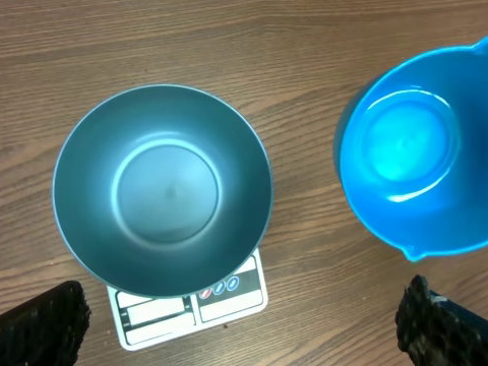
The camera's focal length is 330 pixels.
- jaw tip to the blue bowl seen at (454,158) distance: 141 millimetres.
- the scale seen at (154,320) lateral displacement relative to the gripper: Left 93 millimetres.
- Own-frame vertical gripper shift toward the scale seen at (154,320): Down.
